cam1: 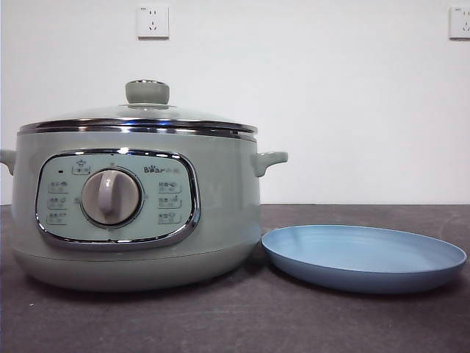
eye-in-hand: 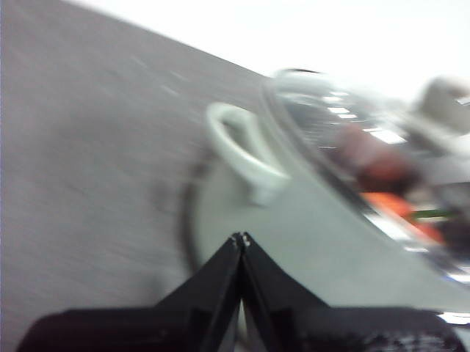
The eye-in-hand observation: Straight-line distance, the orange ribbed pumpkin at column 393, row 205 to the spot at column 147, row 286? ~19.4cm.
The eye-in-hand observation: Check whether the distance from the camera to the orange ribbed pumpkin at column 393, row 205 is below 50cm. Yes.
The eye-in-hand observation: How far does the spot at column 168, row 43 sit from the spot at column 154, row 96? ~26.3cm.
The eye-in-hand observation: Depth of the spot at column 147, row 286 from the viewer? ~23.6cm.
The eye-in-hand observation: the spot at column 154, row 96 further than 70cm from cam No.
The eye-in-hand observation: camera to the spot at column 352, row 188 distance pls ~17.7cm.
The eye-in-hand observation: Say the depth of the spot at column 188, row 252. ~27.6cm.
